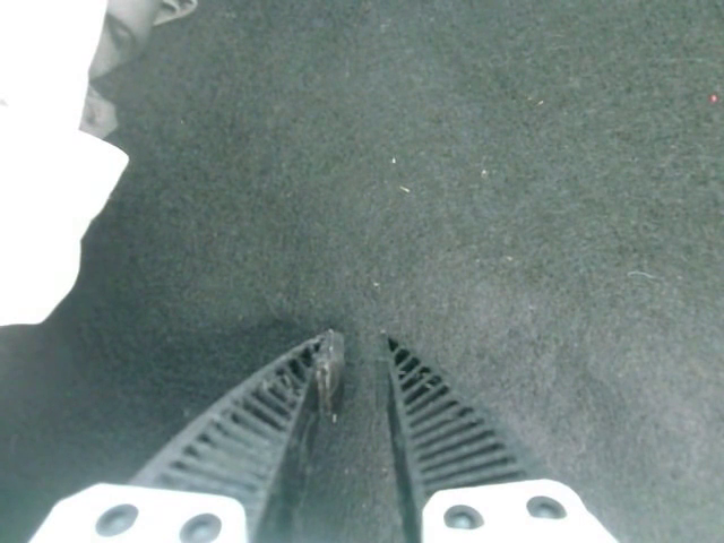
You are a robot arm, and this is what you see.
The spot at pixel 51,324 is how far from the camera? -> 14.6 cm
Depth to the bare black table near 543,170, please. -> 14.9 cm
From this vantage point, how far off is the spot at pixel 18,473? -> 13.8 cm
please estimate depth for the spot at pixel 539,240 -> 14.6 cm
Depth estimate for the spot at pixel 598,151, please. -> 14.9 cm
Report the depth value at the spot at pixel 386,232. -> 14.7 cm
